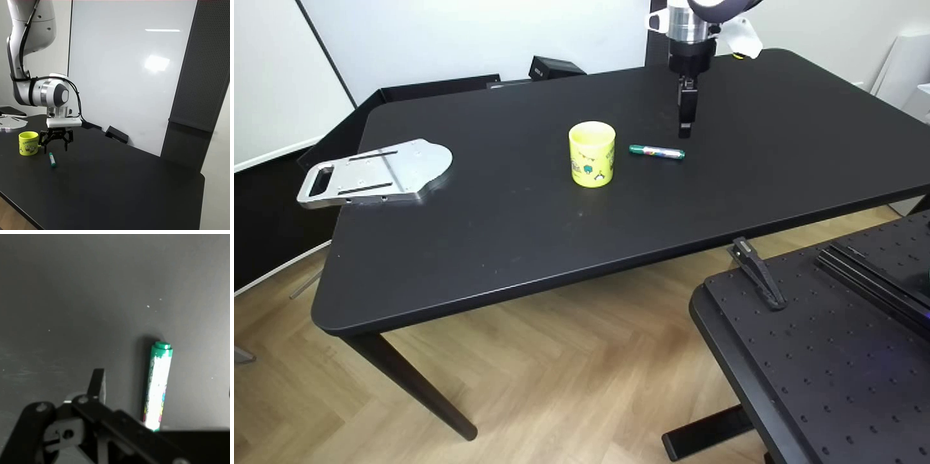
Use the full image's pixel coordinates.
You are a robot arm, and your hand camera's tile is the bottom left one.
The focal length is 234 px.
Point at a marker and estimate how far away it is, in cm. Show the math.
Location: (157, 385)
Edges: (146, 383), (166, 387)
Apparent size = √((166 - 146)² + (387 - 383)²) = 20 px
Physical size ≈ 1.9 cm
Distance = focal length · physical size / apparent size = 234 · 1.9 / 20 = 22.2 cm
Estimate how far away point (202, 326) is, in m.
0.229
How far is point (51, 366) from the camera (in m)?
0.233
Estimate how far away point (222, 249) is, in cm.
21.2
